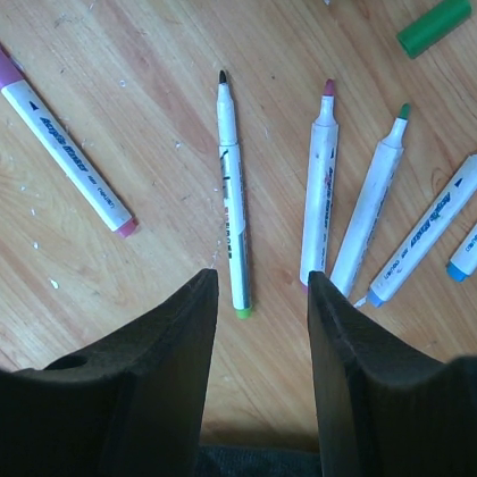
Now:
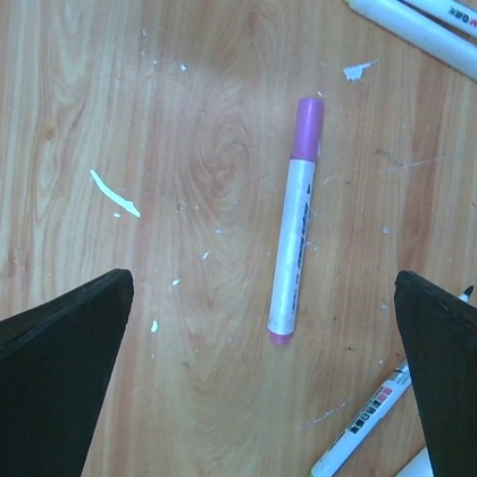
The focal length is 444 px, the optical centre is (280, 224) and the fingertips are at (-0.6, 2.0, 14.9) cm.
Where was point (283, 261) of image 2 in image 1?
[70, 175]
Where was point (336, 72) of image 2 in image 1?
out of view
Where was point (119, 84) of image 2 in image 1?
out of view
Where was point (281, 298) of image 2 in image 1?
[93, 203]
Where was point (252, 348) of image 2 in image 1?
[123, 250]
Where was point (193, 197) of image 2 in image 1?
out of view
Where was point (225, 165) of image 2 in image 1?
out of view
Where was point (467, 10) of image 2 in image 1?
out of view
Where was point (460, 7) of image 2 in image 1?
out of view
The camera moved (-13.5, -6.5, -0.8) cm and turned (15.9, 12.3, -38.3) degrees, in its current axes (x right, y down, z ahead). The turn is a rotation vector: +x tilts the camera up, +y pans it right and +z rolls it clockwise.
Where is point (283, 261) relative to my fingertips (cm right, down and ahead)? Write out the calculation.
In image 1: (70, 175)
Lens distortion: small
With the camera's turn undone = (70, 175) rotated by (-15.9, -12.3, 38.3) degrees = (1, 128)
Parallax in x = 1 − 283 = -282 px
Pixels from centre = 1 − 280 = -279 px
Depth = (focal length × move right − pixels from centre × move ahead) ÷ parallax = (444 × (-13.5) − (-279) × (-0.8)) ÷ (-282) = (-5994 − 223.2) ÷ (-282) = -6217.2 ÷ (-282) = 22.0 cm
Right of the camera = (x − centre x) × depth ÷ focal length = (283 − 280) × 22.0 ÷ 444 = 0.1 cm
Down from the camera = (y − centre y) × depth ÷ focal length = (261 − 224) × 22.0 ÷ 444 = 1.8 cm
Offset = (right, down, depth) − fingertips = (0.1, 1.8, 22.0) − (-0.6, 2.0, 14.9) = (0.7, -0.2, 7.1) cm
Between the fingers? no
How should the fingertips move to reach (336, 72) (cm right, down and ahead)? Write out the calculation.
In image 1: out of view, so can't triangulate
Depth by eye ≈ 22.1 cm
Right of the camera = (x − centre x) × depth ÷ focal length = (336 − 280) × 22.1 ÷ 444 = 2.8 cm
Down from the camera = (y − centre y) × depth ÷ focal length = (72 − 224) × 22.1 ÷ 444 = -7.6 cm
Offset = (right, down, depth) − fingertips = (2.8, -7.6, 22.1) − (-0.6, 2.0, 14.9) = (3.4, -9.6, 7.2) cm
Between the fingers? no
